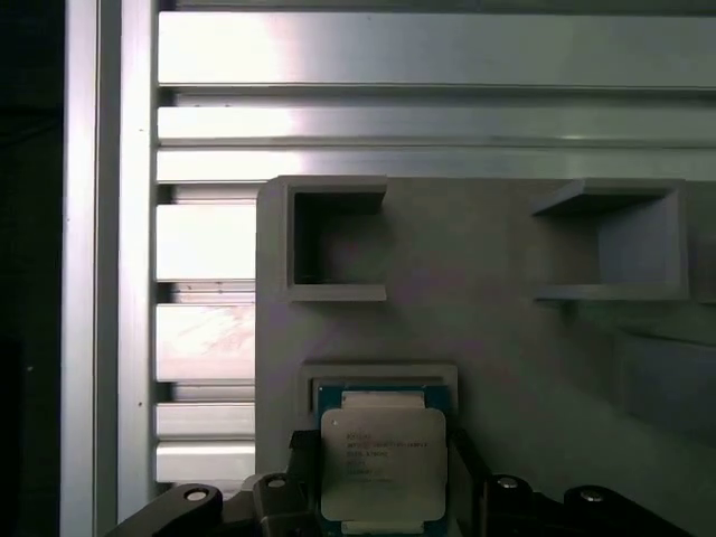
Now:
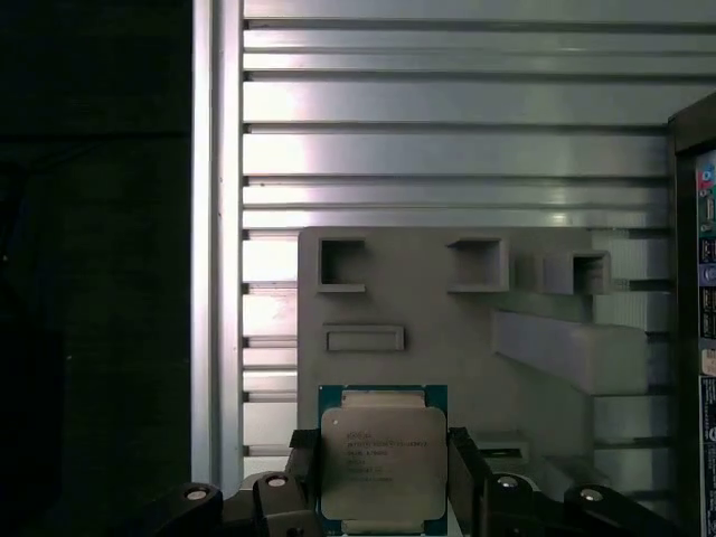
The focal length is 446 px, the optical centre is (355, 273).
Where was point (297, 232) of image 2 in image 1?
[255, 189]
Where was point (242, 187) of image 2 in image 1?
[157, 108]
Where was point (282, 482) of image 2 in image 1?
on the gripper
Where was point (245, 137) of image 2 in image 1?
[163, 16]
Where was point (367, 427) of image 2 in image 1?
moved
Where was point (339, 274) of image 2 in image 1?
[334, 266]
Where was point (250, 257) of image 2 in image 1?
[169, 237]
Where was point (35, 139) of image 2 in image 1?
out of view
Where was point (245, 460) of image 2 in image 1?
out of view
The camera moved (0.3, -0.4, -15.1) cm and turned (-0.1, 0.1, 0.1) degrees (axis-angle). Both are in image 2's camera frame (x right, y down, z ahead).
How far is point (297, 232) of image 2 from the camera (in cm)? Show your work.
Same point in image 1: (255, 189)
Lens distortion: small
Without the rotation = (255, 189) rotated by (0.1, -0.1, -0.1) degrees = (254, 188)
Shift in y = 188 - 232 = -44 px
Pixels from centre = 188 - 273 = -85 px
Depth = (focal length * move down - pixels from centre * move ahead) / shift = (446 * (-0.4) - (-85) * (-15.1)) / (-44) = (-178.4 - 1283.5) / (-44) = -1461.9 / (-44) = 33.2 cm
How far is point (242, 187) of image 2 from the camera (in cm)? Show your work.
Same point in image 1: (157, 108)
Lens distortion: small
Without the rotation = (157, 108) rotated by (0.1, -0.1, -0.1) degrees = (156, 107)
Shift in x = 156 - 242 = -86 px
Pixels from centre = 156 - 355 = -199 px
Depth = (focal length * move right - pixels from centre * move ahead) / shift = (446 * 0.3 - (-199) * (-15.1)) / (-86) = (133.8 - 3004.9) / (-86) = -2871.1 / (-86) = 33.4 cm
